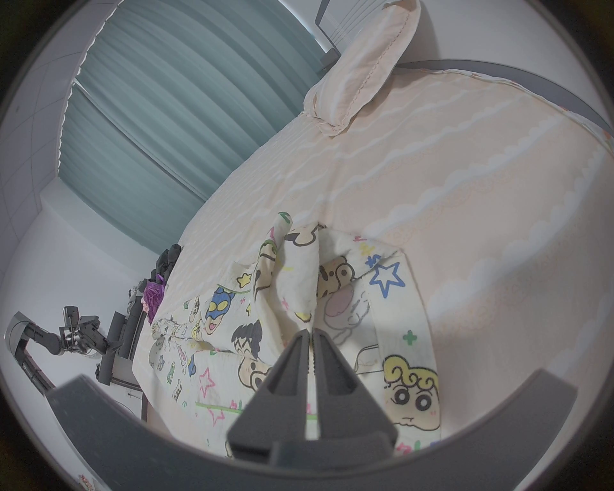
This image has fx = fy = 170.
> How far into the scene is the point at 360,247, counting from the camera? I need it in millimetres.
117 millimetres
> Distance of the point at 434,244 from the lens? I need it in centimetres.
9.7 centimetres
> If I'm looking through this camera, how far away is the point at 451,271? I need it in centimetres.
8.2 centimetres
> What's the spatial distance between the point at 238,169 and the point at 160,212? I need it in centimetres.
143.4 centimetres
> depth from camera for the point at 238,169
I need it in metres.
1.051 metres
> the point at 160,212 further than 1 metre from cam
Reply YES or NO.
YES
